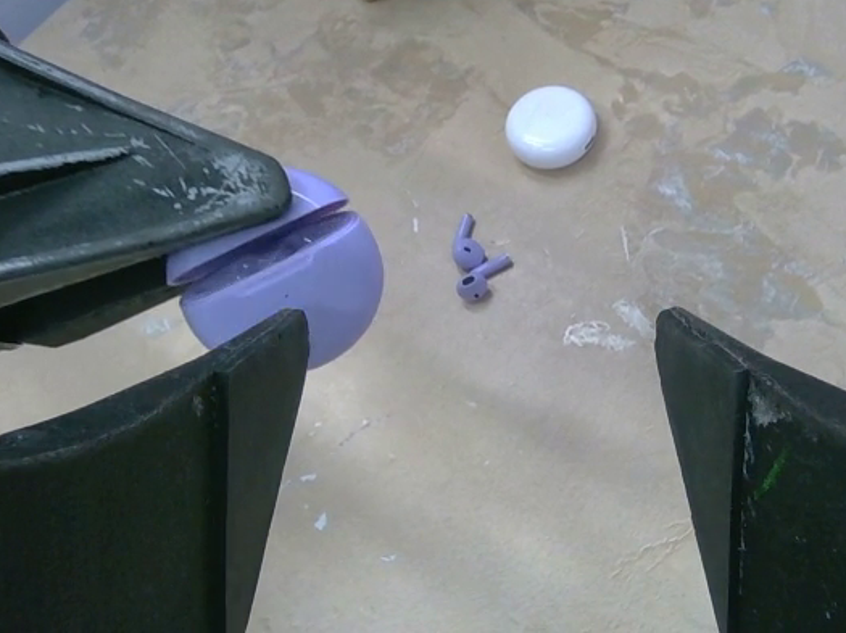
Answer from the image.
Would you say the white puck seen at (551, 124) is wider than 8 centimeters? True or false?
False
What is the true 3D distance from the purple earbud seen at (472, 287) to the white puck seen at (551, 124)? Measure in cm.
9.7
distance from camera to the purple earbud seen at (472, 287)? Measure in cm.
31.3
